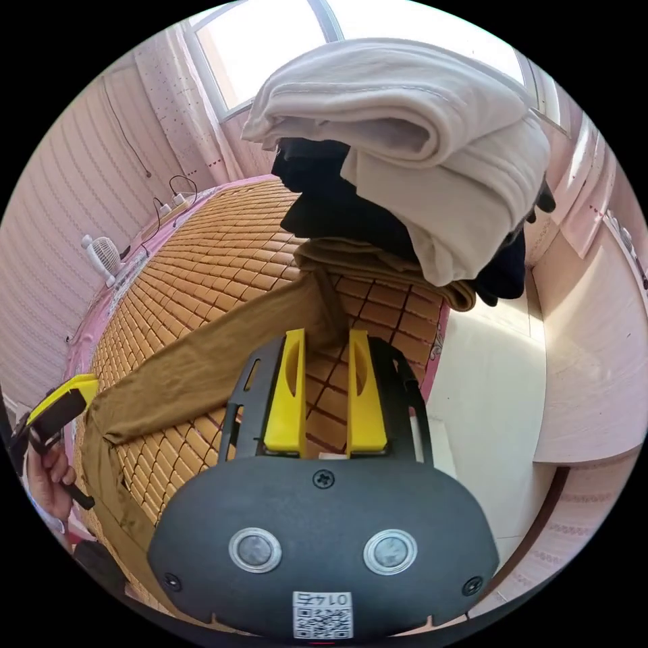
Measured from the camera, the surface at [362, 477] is 0.042 m away.
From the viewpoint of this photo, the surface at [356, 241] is 0.195 m away.
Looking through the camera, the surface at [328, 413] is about 0.164 m away.
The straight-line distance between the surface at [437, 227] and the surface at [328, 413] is 0.162 m.
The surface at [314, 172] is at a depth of 0.147 m.
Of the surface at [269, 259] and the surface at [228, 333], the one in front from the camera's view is the surface at [228, 333].
